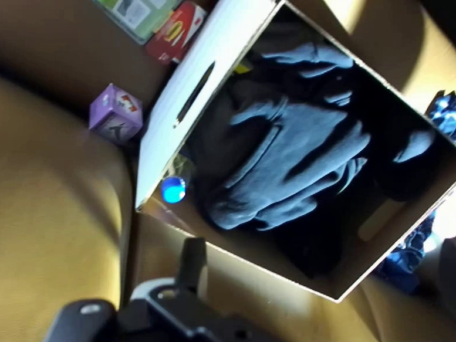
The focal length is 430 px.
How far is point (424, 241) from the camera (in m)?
1.06
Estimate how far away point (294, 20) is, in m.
0.54
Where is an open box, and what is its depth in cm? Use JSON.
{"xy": [178, 111], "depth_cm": 60.0}
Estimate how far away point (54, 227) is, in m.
0.49
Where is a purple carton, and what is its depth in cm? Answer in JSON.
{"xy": [115, 114], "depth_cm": 68.6}
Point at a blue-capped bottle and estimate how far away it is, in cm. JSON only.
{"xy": [172, 189], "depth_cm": 59.7}
